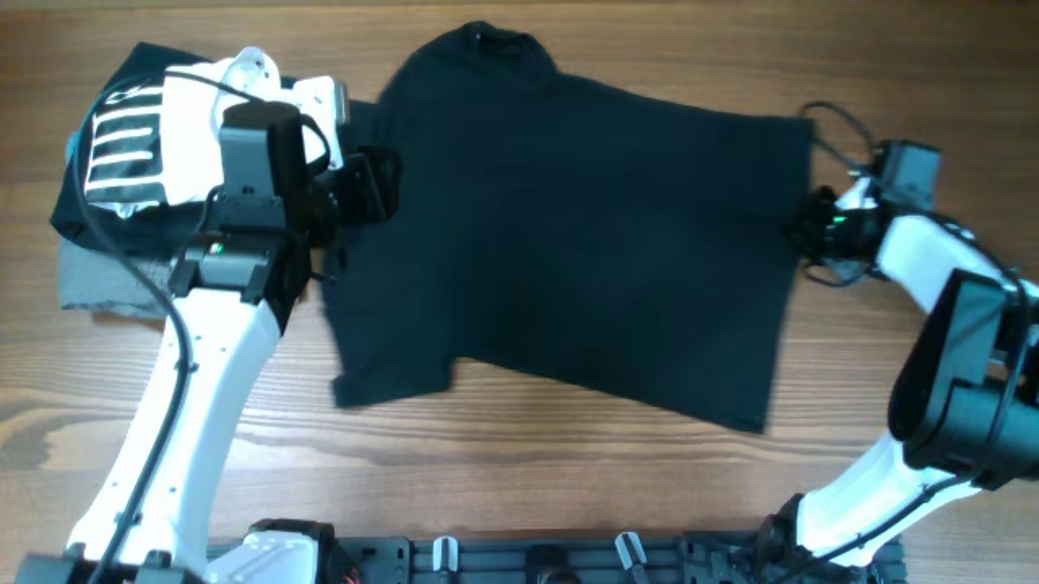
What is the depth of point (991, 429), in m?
0.479
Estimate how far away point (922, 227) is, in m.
0.639
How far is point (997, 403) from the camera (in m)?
0.482
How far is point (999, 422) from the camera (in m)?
0.479
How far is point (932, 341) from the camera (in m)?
0.503
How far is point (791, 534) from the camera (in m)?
0.691
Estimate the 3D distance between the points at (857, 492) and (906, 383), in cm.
12.2
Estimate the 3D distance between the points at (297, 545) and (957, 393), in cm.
53.2
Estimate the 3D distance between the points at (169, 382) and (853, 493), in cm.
52.2
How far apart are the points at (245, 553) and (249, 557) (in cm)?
1.0
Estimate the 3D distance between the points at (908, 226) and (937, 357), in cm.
20.5
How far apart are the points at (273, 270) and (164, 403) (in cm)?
11.5
